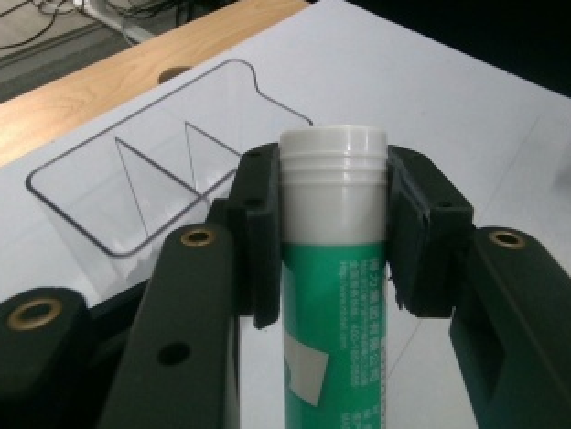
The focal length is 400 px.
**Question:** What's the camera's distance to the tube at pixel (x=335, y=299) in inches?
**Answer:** 3.7

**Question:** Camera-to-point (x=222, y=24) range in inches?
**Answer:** 19.4

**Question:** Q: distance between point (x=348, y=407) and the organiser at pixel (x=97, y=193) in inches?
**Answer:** 6.5

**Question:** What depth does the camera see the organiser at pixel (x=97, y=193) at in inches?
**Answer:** 8.0

